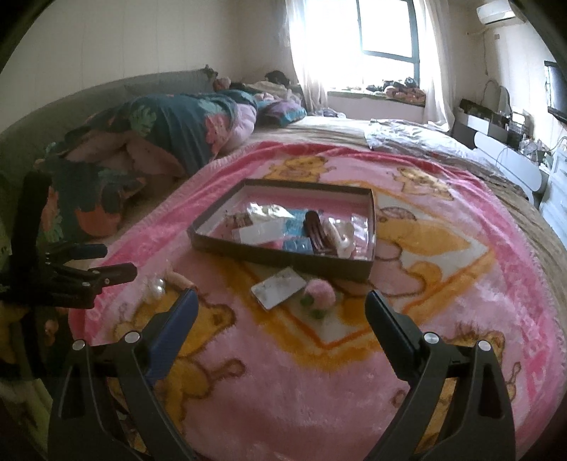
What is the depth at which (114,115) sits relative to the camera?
42.5 cm

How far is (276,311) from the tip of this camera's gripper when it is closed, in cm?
13.7

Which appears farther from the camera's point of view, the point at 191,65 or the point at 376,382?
the point at 191,65

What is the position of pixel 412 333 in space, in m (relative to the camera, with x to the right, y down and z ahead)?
(0.055, 0.043, 0.072)

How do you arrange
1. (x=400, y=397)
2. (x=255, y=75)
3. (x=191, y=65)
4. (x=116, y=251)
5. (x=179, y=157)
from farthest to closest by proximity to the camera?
1. (x=255, y=75)
2. (x=191, y=65)
3. (x=179, y=157)
4. (x=116, y=251)
5. (x=400, y=397)

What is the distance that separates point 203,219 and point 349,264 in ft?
0.901

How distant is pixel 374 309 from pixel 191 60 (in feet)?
8.246

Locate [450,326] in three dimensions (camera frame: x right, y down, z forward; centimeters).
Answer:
(21.7, 12.0, 19.6)

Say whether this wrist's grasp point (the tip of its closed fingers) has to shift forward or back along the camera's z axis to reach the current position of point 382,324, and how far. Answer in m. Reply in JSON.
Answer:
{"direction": "back", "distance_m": 0.038}

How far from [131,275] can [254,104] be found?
4.120ft

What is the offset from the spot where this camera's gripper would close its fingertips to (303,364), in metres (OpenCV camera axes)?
(0.022, 0.098, 0.063)

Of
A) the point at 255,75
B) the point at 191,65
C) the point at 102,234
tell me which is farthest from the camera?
the point at 255,75

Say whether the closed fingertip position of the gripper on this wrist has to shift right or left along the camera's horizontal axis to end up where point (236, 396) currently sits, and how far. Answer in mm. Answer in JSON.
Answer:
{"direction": "left", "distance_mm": 45}

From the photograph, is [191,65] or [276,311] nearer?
[276,311]

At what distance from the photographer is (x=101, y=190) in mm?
403

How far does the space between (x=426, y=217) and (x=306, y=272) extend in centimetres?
30.7

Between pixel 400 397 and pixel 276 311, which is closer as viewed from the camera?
pixel 400 397

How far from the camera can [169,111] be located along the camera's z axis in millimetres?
493

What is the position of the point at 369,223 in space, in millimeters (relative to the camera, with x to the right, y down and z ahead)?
(159, -17, 372)

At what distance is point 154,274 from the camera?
316mm

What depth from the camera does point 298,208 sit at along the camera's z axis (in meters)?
0.446

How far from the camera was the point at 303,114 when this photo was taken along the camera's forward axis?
153.8cm

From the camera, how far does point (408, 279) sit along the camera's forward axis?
0.274 metres

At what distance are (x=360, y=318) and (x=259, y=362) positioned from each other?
0.415ft

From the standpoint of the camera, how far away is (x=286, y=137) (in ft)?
3.407

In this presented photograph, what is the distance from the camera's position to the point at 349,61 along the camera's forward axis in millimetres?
2183

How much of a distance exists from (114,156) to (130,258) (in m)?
0.457
